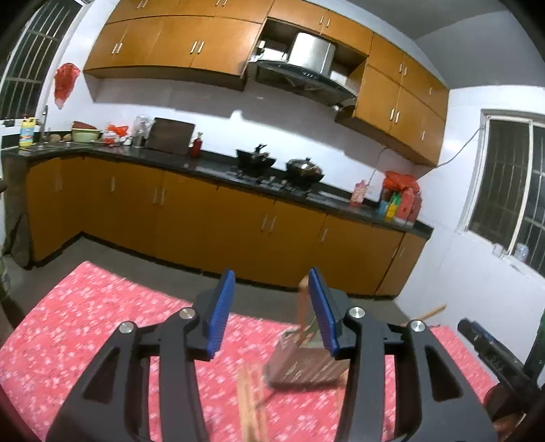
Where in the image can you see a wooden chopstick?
[302, 300]

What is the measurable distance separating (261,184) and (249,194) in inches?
4.73

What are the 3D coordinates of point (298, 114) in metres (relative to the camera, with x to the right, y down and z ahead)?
(0.234, -0.956, 1.716)

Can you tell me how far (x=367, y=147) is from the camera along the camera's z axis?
187.7 centimetres

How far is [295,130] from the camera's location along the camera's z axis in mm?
1758

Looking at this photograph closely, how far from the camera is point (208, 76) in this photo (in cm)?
133.7

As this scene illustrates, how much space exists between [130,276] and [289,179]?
1384 millimetres

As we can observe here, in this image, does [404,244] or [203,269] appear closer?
[203,269]

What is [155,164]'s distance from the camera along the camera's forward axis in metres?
1.18

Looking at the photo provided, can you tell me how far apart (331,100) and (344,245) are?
1227 mm

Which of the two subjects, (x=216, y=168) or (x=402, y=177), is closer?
(x=216, y=168)

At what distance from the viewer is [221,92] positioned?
1.57 metres

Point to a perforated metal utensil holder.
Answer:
(303, 363)

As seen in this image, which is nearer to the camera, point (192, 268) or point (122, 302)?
point (122, 302)

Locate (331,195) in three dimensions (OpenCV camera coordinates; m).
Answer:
(0.556, -0.235, 1.915)

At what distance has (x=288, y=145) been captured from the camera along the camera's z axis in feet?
5.88

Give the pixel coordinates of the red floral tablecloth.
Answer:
(101, 327)

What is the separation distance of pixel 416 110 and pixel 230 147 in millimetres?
1785

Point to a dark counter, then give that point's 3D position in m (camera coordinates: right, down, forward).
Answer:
(211, 169), at (-0.418, -0.355, 1.382)

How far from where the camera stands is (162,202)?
125.9 cm

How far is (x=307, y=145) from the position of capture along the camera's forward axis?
1.81m
